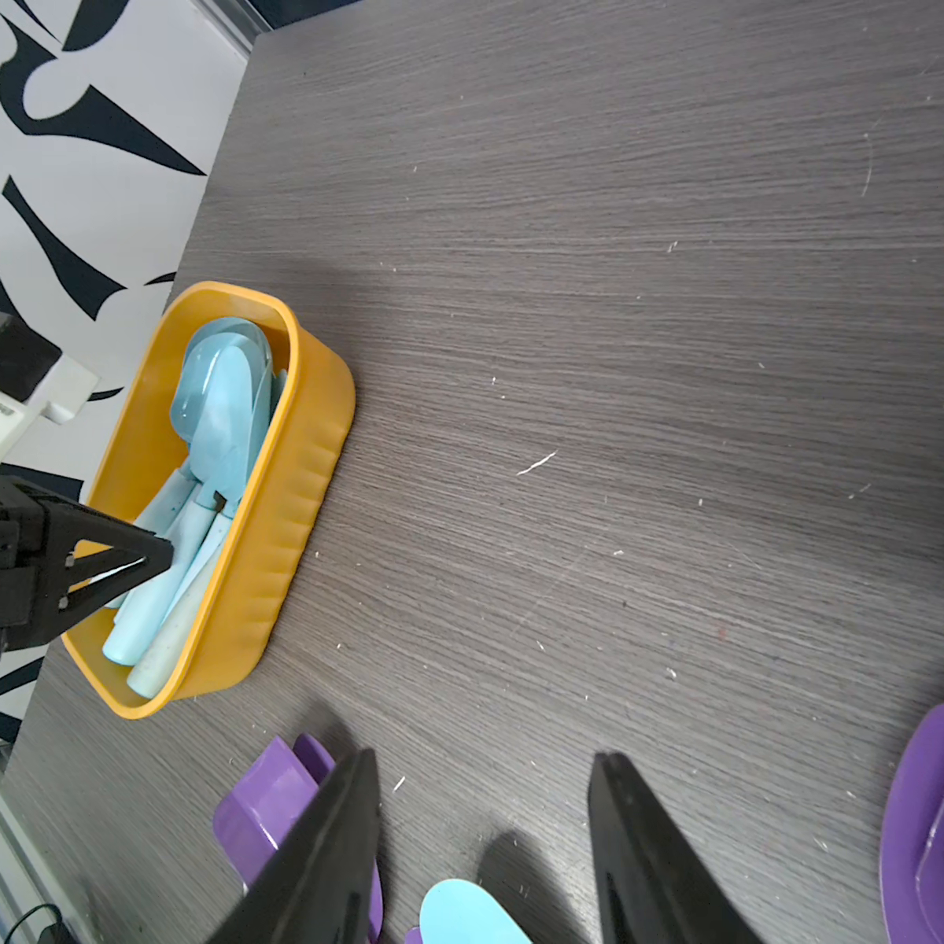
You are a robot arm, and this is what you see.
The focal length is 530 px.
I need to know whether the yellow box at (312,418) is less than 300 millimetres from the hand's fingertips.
yes

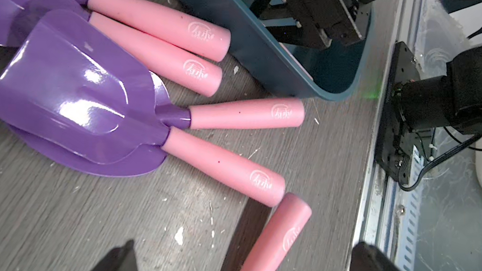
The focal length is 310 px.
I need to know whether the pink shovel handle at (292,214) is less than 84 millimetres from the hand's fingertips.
no

